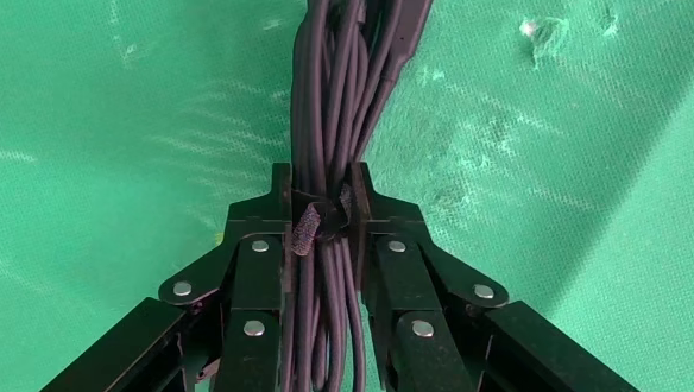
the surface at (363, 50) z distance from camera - 14.7 cm
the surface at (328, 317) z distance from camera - 15.6 cm
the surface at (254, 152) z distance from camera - 18.0 cm
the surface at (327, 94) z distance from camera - 14.7 cm
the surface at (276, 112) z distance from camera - 17.7 cm
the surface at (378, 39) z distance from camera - 15.0 cm
